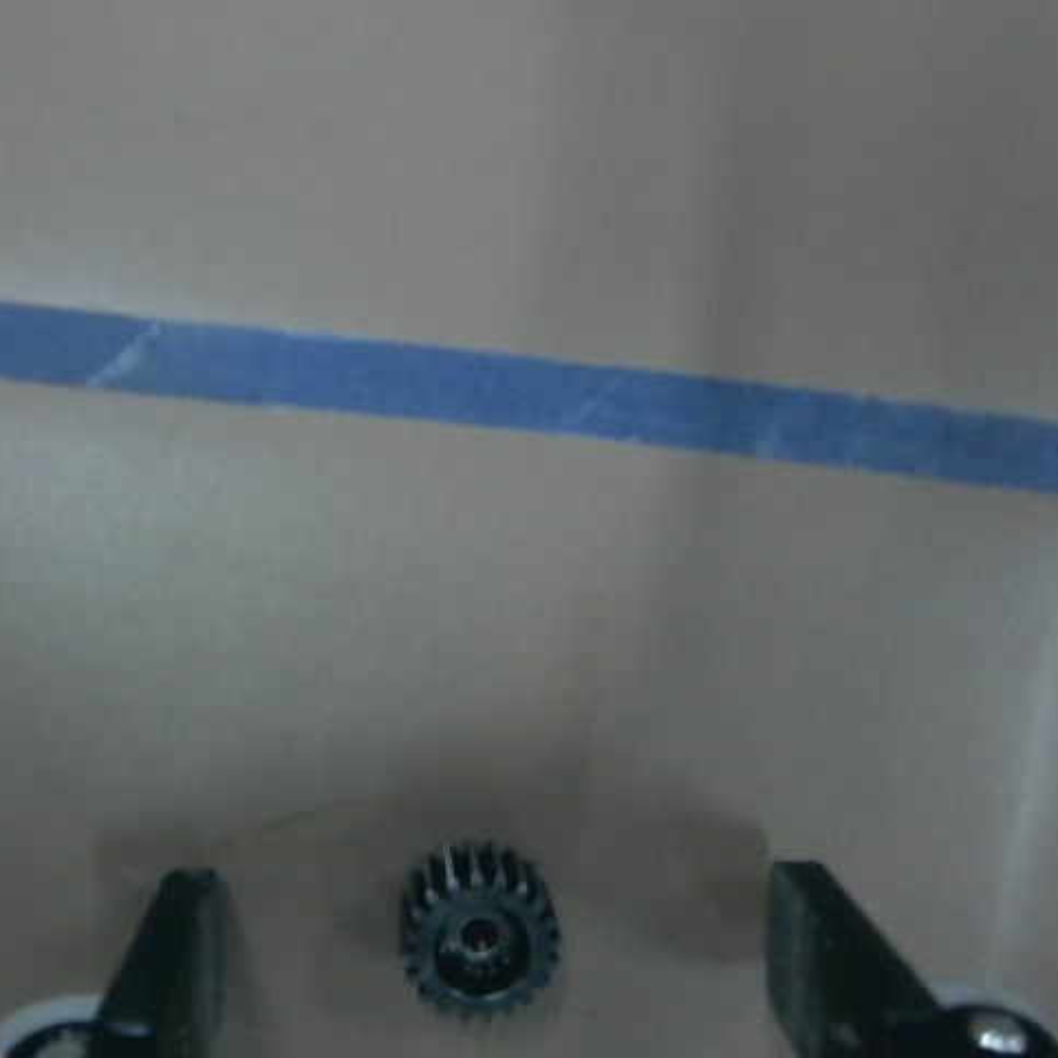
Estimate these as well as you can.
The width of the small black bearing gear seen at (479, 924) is 0.02 meters.
